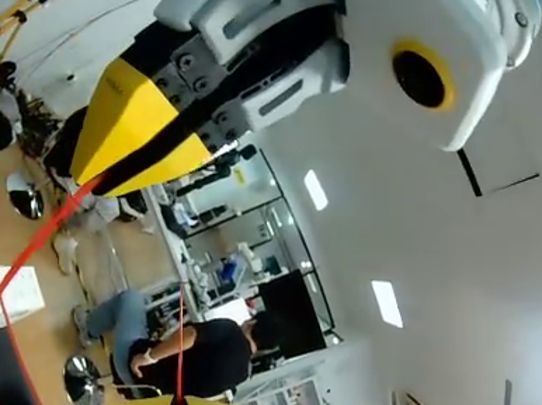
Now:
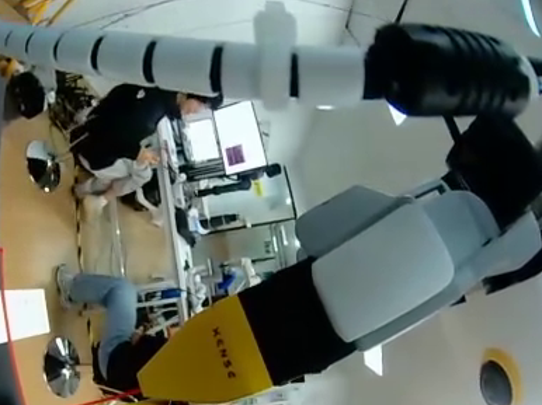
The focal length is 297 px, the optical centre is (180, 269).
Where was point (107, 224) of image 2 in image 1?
[99, 240]
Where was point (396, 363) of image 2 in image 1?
[414, 310]
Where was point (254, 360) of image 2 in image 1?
[134, 73]
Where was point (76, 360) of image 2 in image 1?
[96, 374]
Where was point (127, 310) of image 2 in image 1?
[135, 313]
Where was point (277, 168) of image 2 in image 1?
[252, 150]
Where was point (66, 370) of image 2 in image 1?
[89, 386]
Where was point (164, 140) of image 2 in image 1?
hidden
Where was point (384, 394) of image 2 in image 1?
[408, 346]
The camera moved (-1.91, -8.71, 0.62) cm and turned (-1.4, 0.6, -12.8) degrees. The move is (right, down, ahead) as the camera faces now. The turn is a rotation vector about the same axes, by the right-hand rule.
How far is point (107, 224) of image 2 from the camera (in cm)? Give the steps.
Same point in image 1: (99, 240)
Lens distortion: small
Without the rotation = (99, 240) rotated by (1.4, -0.6, 12.8) degrees = (105, 215)
Disparity in y = 215 − 224 = -9 px, too small to triangulate
Depth by eye ≈ 264.7 cm
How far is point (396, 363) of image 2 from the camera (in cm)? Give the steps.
Same point in image 1: (414, 310)
Lens distortion: too large to triangulate
Depth by eye ≈ 235.5 cm
